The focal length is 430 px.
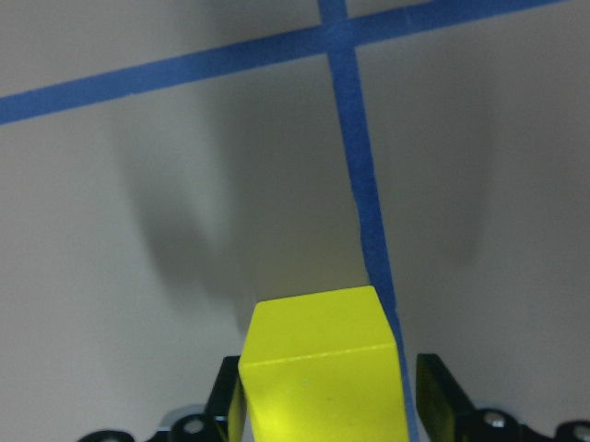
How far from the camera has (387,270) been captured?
0.575 ft

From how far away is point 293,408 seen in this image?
13.5 centimetres

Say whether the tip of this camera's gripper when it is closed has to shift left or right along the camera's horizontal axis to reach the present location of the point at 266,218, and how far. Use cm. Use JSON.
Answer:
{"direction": "left", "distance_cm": 2.5}

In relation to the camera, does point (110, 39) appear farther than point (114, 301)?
No

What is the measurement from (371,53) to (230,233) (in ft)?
0.287

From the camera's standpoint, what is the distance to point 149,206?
0.564 ft

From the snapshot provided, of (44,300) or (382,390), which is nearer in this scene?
(382,390)

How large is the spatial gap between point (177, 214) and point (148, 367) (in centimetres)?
7.1

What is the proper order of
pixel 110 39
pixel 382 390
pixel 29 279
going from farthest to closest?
pixel 29 279 → pixel 110 39 → pixel 382 390

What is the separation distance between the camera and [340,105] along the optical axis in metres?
0.162

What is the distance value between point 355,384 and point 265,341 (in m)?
0.033

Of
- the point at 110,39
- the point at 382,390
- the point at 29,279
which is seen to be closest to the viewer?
the point at 382,390

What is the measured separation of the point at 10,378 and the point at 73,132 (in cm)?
11.6

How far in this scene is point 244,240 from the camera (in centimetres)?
17.4

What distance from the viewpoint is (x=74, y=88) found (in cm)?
16.3

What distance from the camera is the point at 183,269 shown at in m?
0.177

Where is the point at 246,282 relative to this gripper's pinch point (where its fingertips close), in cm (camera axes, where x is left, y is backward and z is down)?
(3.4, -1.8, -3.3)

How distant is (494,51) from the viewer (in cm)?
15.6

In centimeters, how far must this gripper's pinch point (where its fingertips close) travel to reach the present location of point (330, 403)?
2.6

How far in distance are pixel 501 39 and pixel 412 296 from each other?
0.104 meters

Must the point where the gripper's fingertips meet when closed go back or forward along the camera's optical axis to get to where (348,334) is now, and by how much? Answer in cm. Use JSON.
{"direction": "back", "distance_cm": 2.0}

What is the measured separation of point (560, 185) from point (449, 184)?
0.141 feet

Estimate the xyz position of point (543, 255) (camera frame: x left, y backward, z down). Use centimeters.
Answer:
(-9.9, -17.2, 1.3)

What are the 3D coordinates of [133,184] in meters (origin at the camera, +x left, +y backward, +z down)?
(0.065, -0.170, -0.015)

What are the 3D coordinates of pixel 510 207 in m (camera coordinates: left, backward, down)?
(-0.084, -0.168, -0.006)

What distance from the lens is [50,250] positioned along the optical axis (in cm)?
17.7

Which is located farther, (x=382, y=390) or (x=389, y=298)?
(x=389, y=298)
